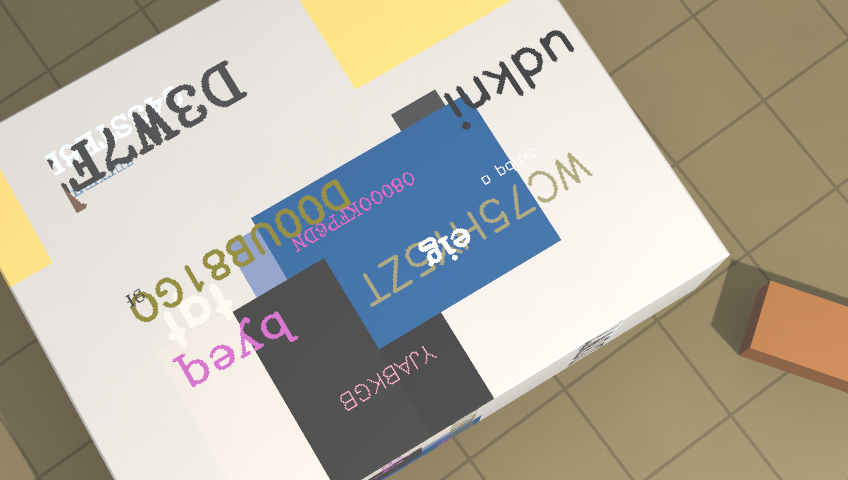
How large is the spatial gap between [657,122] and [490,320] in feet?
0.41

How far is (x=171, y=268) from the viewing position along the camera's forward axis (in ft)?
1.42

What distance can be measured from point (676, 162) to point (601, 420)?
101mm

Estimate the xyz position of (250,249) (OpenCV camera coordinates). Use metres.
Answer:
(-0.056, 0.003, 0.433)

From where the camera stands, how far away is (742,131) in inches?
19.87

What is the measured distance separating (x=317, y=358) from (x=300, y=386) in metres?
0.01

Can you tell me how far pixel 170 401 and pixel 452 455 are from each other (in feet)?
0.36

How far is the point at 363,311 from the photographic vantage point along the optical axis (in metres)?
0.43

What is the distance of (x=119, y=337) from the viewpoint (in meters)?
0.43

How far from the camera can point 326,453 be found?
1.373 ft

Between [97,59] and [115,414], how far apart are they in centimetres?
15.6

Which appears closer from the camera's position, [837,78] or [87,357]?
[87,357]

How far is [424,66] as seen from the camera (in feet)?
1.47

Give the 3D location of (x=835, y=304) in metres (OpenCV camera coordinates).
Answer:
(0.144, 0.023, 0.471)

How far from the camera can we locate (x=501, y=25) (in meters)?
0.45

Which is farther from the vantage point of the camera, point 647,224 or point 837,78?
point 837,78

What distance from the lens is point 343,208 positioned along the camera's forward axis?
43.6cm

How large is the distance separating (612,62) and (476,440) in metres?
0.15

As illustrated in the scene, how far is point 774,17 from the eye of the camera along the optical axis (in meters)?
0.52

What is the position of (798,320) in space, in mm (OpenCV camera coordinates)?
(131, 28, 470)
